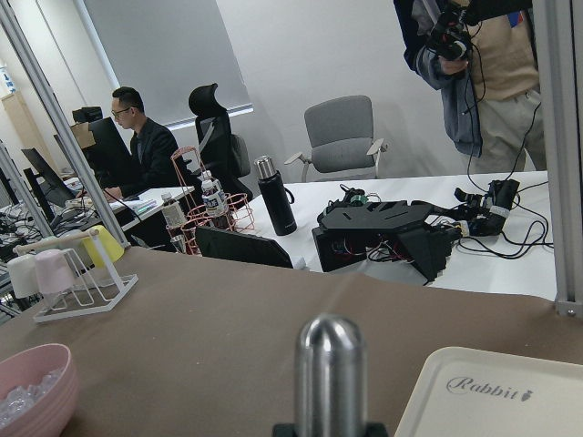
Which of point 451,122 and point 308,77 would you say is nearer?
point 451,122

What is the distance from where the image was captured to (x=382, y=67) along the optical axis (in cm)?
253.3

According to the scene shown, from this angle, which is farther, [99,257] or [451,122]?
[451,122]

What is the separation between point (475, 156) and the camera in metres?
1.504

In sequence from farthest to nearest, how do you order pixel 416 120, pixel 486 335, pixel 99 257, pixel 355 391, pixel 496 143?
pixel 416 120 → pixel 496 143 → pixel 99 257 → pixel 486 335 → pixel 355 391

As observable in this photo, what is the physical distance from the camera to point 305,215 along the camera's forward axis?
4.512 ft

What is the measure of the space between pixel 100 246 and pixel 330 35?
84.76 inches

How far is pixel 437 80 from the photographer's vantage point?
1.453 m

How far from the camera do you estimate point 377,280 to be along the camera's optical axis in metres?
0.733

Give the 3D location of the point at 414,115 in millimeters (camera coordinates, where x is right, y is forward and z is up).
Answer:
(738, 2559, 620)

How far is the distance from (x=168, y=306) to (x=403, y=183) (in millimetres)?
830

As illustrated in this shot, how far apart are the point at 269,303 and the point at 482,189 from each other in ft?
2.315

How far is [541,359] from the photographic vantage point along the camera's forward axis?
473 mm

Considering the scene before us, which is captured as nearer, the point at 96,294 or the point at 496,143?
the point at 96,294

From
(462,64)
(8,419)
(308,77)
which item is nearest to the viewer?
(8,419)

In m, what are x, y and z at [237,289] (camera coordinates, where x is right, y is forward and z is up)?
(-0.113, 0.858, -0.148)

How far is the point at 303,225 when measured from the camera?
4.306 ft

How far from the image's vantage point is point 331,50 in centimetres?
266.7

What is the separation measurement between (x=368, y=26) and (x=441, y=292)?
2.201 m

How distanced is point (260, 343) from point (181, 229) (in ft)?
2.244

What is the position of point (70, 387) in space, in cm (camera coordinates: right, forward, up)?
(-32.1, 60.8, -24.7)

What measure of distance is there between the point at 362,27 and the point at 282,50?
61.2 cm

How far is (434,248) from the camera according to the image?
844 mm
